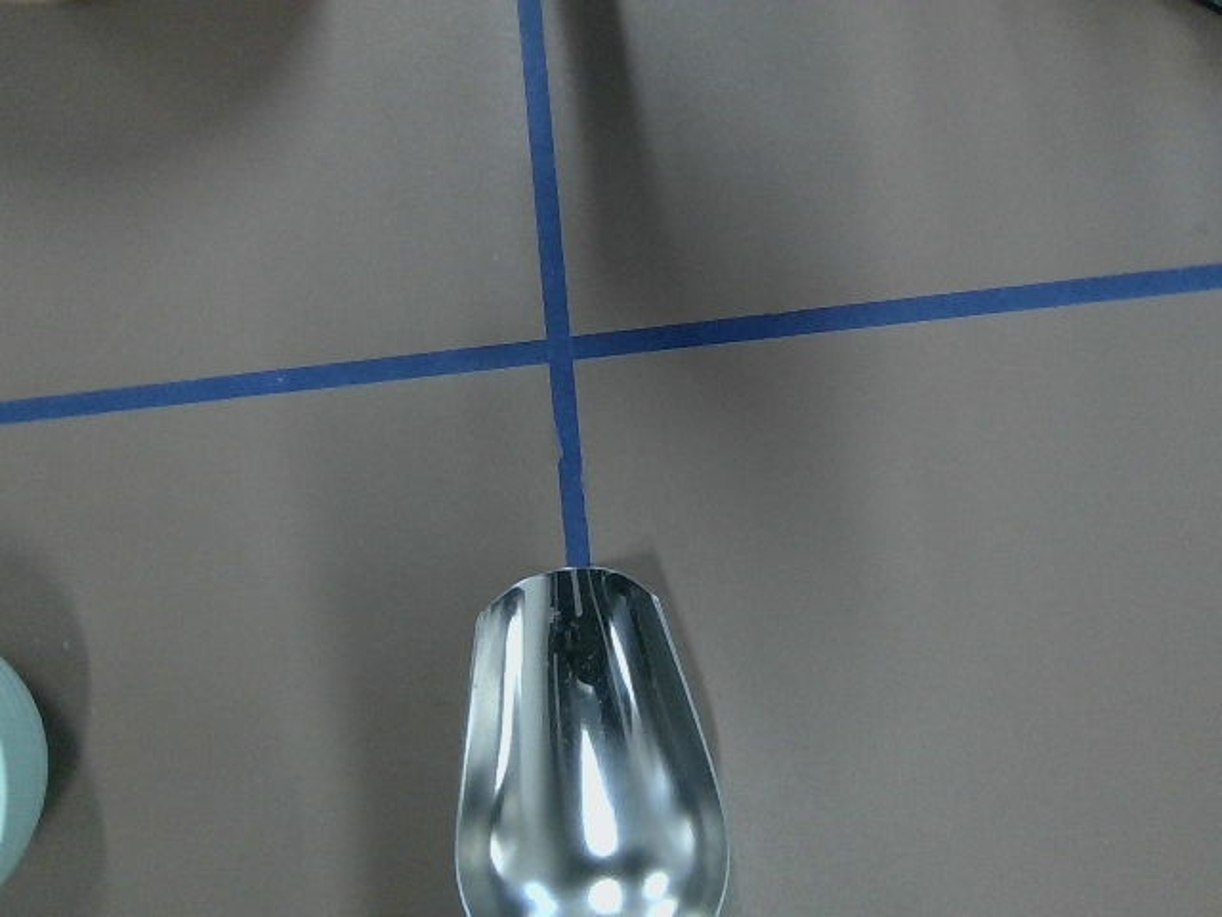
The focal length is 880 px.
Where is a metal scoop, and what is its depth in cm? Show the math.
Location: (590, 765)
Edge pixels: (464, 742), (705, 742)
Apparent span = 705 - 464 = 241 px
Actual span ≈ 9.1 cm
Distance = focal length * actual span / apparent span = 880 * 9.1 / 241 = 33.2 cm
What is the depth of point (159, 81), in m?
0.384
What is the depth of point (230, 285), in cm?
37.7
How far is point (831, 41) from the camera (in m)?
0.364
